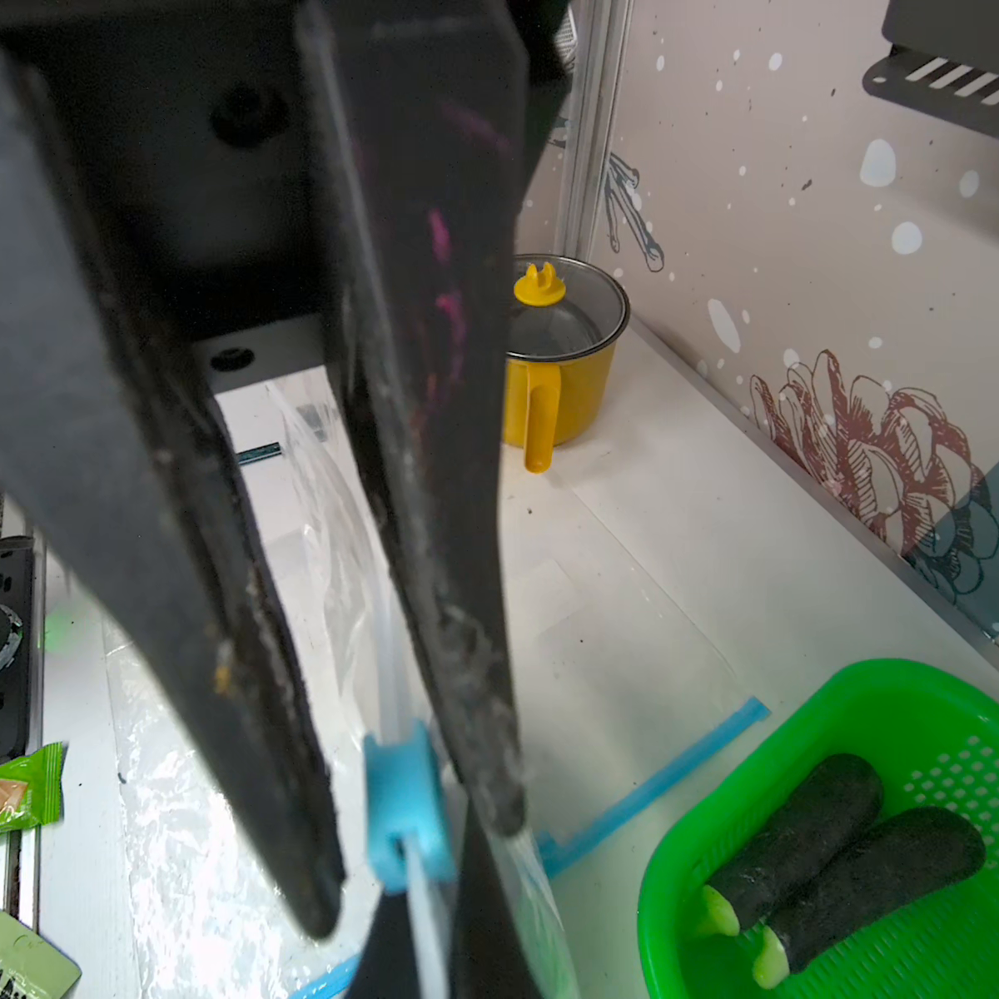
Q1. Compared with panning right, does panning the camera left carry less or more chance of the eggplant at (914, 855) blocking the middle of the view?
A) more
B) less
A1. B

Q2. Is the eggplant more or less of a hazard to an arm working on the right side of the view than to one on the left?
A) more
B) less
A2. A

